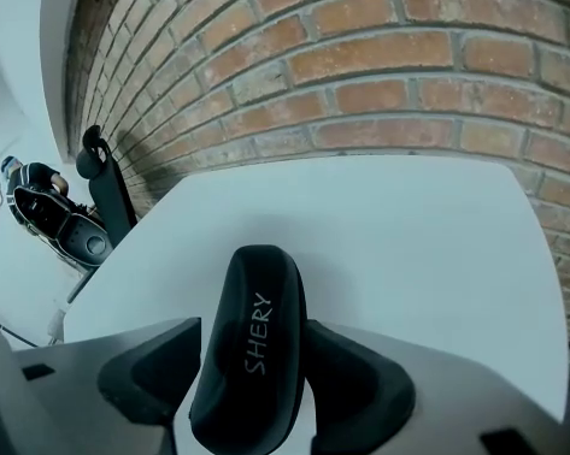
- Is it the case that point 210,187 lies farther from the camera than point 90,190? Return a boolean.
= false
- Is point 166,242 more remote from the camera than point 403,147? Return a boolean.
= true
- How far from the camera would you say point 270,190 is? (in millimeters) Number only.
= 329
- What is the true 3D distance from point 210,187 to point 90,190? (in millimeters) Number only.
= 829
